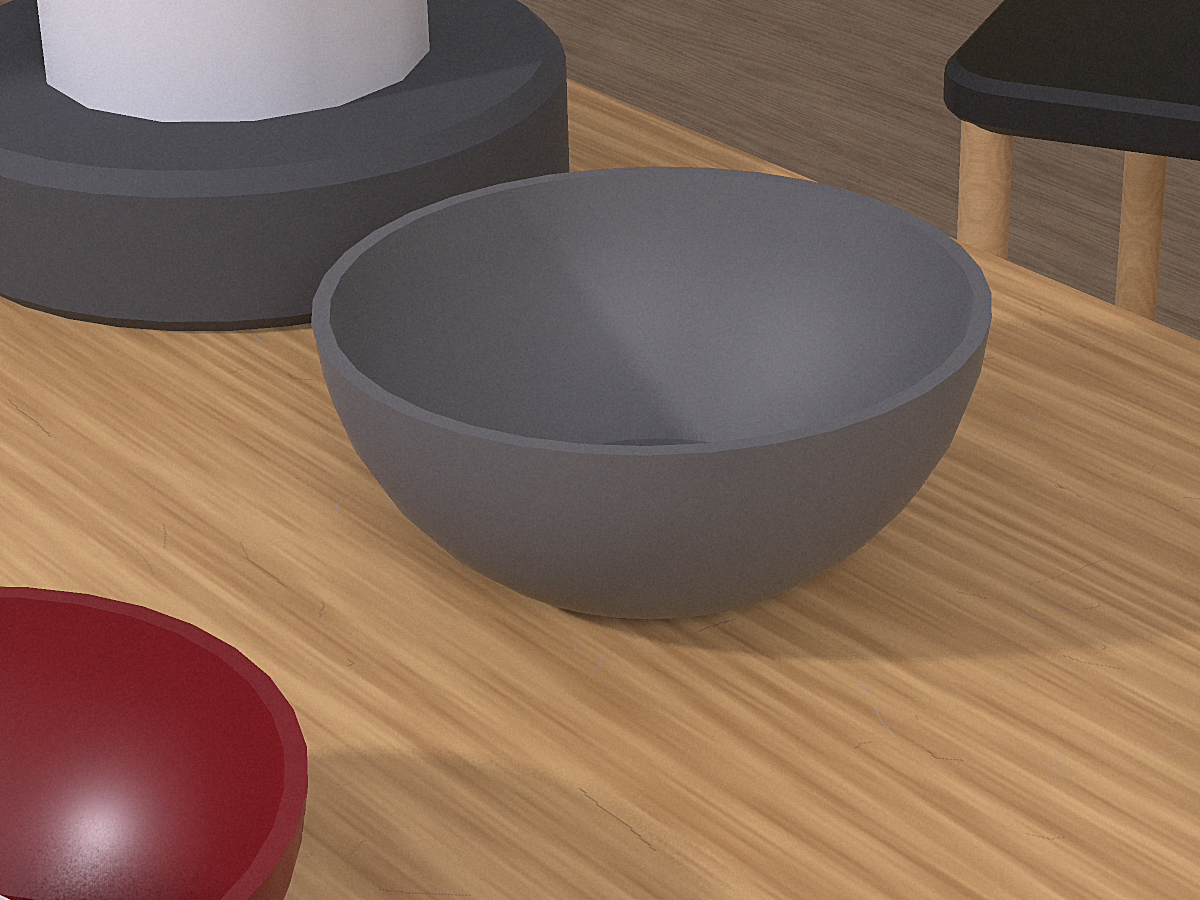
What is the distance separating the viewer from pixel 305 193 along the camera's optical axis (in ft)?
1.874

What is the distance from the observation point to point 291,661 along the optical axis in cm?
47.4

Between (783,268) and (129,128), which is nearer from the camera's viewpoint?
(783,268)

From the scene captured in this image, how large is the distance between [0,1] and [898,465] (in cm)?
276.5

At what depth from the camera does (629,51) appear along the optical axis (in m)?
2.907

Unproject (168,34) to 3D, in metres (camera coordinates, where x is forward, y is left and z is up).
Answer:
(0.585, 0.087, 0.084)

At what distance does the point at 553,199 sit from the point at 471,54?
10.5 centimetres

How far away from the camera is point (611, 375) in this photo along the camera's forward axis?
1.748ft

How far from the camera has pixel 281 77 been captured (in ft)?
1.939

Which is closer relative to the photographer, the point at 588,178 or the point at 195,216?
the point at 588,178

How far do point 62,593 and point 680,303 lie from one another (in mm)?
158

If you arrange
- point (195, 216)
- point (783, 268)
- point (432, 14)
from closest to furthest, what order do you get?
point (783, 268) → point (195, 216) → point (432, 14)

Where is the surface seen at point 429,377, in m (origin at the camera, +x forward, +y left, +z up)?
(0.515, 0.030, 0.013)

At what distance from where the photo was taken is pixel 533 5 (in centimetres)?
303.7

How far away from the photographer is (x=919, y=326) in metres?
0.505

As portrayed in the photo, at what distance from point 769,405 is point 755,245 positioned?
0.097 feet

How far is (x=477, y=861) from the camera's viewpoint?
0.424 meters

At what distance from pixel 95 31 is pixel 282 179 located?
0.056m

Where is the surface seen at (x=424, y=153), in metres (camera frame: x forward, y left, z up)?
(0.582, 0.035, 0.060)

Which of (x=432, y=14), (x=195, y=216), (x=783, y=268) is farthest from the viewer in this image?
(x=432, y=14)

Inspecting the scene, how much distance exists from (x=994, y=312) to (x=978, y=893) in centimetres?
19.6

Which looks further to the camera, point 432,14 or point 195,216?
point 432,14

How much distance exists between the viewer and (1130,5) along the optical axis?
162.6 centimetres
